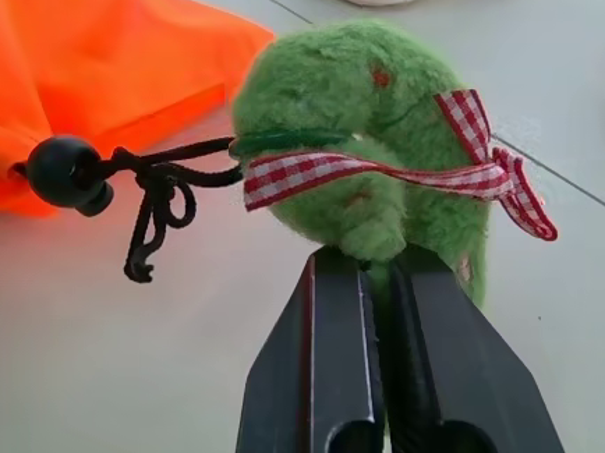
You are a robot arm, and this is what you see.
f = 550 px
**Question:** In a horizontally flipped print of this photo, which half, left or right, should you tell a friend to check for the orange fabric located at (16,39)?
**Answer:** Right

**Question:** On which side should I place a label so it stays clear of the black bead located at (59,160), right or left?
**Answer:** Right

**Question:** Would the left arm have the shorter reach to the orange fabric located at (16,39), if arms stood at the photo's left and right edges?
**Answer:** Yes

